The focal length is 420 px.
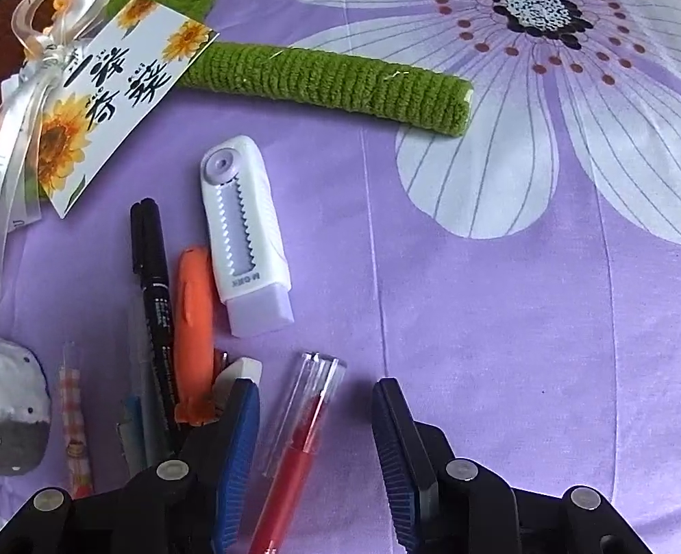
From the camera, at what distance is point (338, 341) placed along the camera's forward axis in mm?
135

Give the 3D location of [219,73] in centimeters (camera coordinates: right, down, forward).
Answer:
(-5.0, -8.6, 15.9)

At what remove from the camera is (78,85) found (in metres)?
0.17

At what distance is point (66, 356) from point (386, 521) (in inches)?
6.02

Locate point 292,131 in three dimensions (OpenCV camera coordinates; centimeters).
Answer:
(-1.9, -6.0, 16.5)

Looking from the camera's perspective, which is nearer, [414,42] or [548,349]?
[548,349]

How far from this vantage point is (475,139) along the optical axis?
0.477 ft

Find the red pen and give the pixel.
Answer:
[279, 498]

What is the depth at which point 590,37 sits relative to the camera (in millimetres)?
147

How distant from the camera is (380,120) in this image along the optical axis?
157mm

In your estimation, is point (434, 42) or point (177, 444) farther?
point (434, 42)

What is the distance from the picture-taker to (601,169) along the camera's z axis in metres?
0.13

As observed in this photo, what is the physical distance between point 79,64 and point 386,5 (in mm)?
166

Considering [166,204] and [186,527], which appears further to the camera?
[166,204]

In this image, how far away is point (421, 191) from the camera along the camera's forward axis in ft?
0.47

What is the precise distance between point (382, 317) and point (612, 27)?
0.18m

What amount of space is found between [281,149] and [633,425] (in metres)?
0.16

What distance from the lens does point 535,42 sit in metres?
0.15
